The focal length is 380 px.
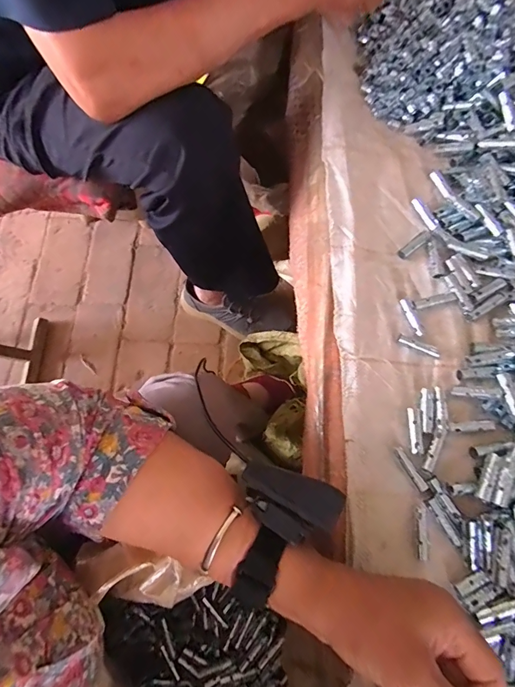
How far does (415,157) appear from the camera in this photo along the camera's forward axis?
1.371 ft

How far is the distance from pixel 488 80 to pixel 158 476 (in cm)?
49.0

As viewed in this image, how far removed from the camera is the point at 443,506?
0.307 m

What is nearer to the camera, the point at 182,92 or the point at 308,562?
the point at 308,562

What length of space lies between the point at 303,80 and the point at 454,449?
466mm

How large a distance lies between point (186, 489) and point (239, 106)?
2.345ft

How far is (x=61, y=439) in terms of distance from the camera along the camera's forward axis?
246 millimetres

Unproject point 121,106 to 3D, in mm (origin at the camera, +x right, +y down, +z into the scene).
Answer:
(-142, -248, 394)

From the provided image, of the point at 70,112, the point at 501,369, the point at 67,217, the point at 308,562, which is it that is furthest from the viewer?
the point at 67,217

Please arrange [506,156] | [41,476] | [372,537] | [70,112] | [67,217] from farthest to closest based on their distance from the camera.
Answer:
1. [67,217]
2. [70,112]
3. [506,156]
4. [372,537]
5. [41,476]

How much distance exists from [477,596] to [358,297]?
25.9cm

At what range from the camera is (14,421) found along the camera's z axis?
0.225 meters

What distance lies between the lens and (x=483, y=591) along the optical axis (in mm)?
290

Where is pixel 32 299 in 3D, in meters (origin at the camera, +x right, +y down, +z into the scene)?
(-0.523, -0.102, 0.875)

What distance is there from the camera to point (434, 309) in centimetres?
36.5

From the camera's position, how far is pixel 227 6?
359 mm

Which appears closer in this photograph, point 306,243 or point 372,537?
point 372,537

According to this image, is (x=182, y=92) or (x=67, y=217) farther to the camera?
(x=67, y=217)

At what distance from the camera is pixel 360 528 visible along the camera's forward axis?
30.5 centimetres

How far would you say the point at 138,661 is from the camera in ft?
1.454

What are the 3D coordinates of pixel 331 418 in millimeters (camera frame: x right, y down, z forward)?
(66, 67, 335)

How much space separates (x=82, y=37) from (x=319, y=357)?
36.1 cm

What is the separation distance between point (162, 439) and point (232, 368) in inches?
22.91
